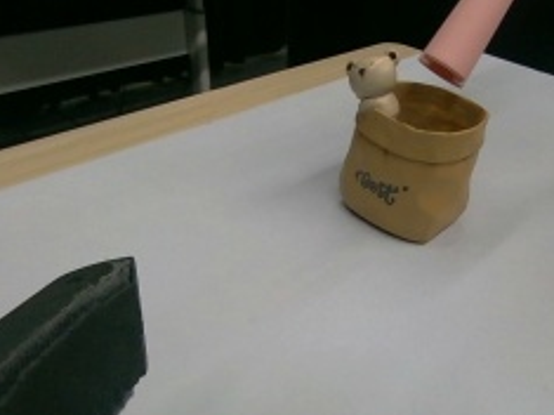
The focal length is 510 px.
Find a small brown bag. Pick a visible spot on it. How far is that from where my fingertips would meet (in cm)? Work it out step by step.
Where the fingertips would meet: pixel (390, 276), depth: about 11.4 cm
Small brown bag: pixel (413, 149), depth: about 28.8 cm
Forward = object depth - fingertip depth = 28.8 - 11.4 = 17.4 cm
Right of the fingertips: about 2.8 cm
Down from the fingertips: about -6.0 cm
Distance = sqrt(forward^2 + right^2 + down^2) = sqrt(17.4^2 + 2.8^2 + (-6.0)^2) = 18.6 cm
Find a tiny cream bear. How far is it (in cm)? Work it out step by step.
Position in the image: (373, 71)
Edges: (372, 57), (372, 107)
Size in pixels = 107 - 57 = 50 px
Physical size: about 2.7 cm
Depth = focal length * physical size / size in pixels = 510 * 2.7 / 50 = 27.5 cm
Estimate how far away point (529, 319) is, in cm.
28.4
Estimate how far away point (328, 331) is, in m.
0.26
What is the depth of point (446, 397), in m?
0.24
